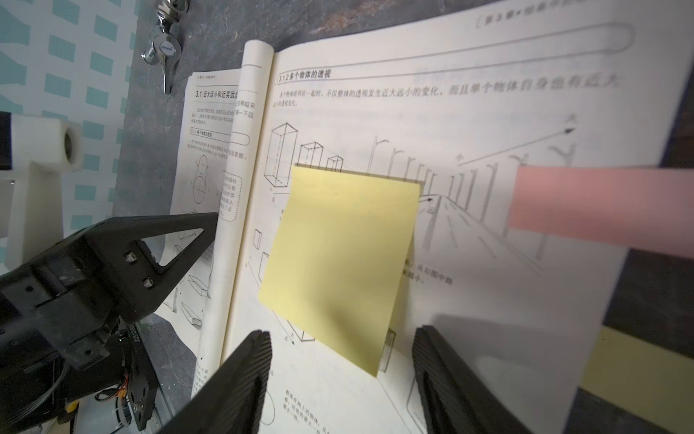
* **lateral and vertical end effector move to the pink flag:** 80 mm to the right; 55 mm up.
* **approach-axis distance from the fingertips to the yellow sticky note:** 39 mm.
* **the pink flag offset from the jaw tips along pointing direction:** 6 mm.
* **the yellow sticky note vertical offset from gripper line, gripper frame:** 14 mm up.
